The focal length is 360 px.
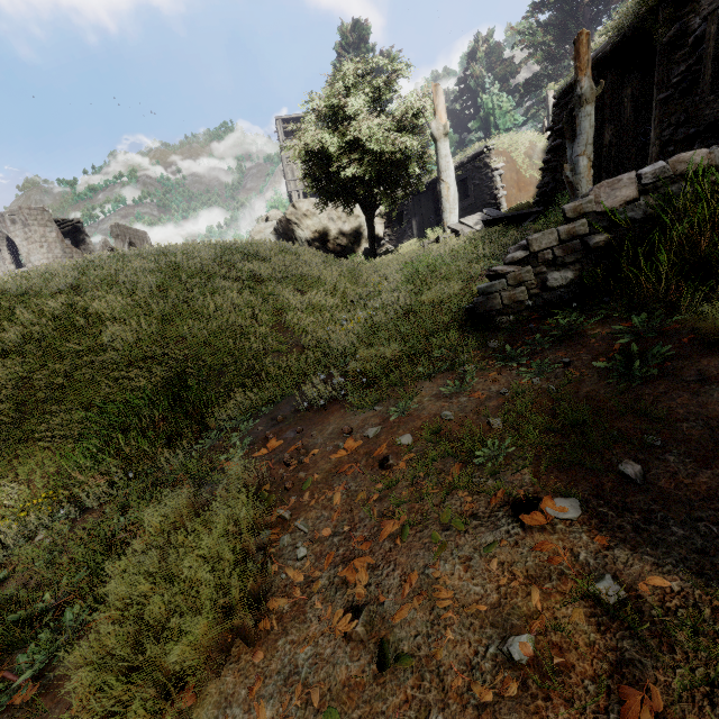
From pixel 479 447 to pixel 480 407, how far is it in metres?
0.47

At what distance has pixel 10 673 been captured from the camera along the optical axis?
1701 millimetres

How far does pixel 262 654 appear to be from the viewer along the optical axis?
1327 millimetres

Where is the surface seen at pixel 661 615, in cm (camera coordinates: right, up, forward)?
(81, -69, 97)

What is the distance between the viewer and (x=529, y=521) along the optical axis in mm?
1403

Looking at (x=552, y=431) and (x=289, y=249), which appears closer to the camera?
(x=552, y=431)

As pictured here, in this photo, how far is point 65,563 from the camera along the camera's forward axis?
2.50 meters

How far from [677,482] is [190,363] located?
4.78 meters

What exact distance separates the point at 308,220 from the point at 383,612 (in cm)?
2391

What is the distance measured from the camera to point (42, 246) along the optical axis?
28.3 metres

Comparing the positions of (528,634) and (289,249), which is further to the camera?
(289,249)

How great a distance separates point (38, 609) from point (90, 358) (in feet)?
11.0

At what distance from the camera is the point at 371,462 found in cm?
217

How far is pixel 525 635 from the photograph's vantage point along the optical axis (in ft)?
3.49

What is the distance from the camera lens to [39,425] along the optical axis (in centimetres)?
473

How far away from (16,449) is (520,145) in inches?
716

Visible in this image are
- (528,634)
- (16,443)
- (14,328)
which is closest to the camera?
(528,634)

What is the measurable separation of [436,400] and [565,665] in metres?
1.62

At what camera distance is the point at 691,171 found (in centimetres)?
235

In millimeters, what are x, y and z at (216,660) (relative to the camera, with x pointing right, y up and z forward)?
(-561, -1178, 1409)

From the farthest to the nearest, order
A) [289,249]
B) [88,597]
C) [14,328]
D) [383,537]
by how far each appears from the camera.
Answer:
1. [289,249]
2. [14,328]
3. [88,597]
4. [383,537]

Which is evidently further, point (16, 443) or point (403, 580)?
point (16, 443)

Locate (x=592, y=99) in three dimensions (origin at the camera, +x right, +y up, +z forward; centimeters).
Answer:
(258, 288, 398)
